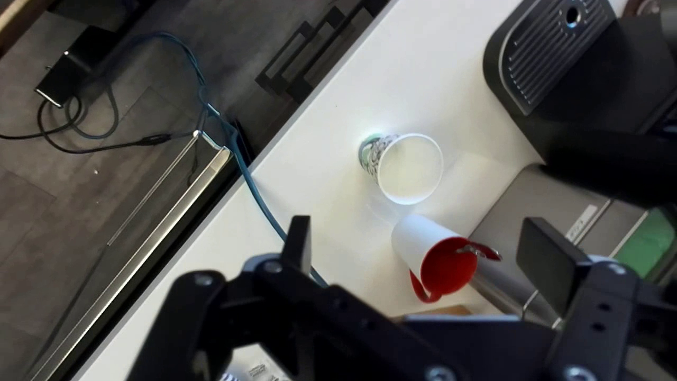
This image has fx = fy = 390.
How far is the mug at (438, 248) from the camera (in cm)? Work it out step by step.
Physical size ≈ 12.6 cm
Endpoints: (414, 214), (464, 285)
Apparent size = sqrt((464 - 414)^2 + (285 - 214)^2) = 87 px
Depth = focal length * physical size / apparent size = 390 * 12.6 / 87 = 56.5 cm
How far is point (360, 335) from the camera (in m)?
0.08
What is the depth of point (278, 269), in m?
0.12
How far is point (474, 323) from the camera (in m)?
0.10
